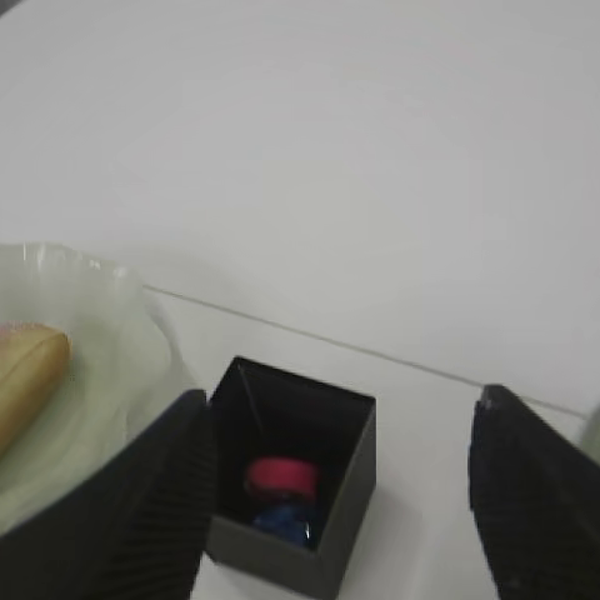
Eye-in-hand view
Compute the depth of the pen holder at <293, 494> in camera coordinates.
(A) 30.3cm
(B) 43.6cm
A
Sideways adjustment for the pen holder at <293, 494>?
(A) right 2.1cm
(B) left 2.1cm
B
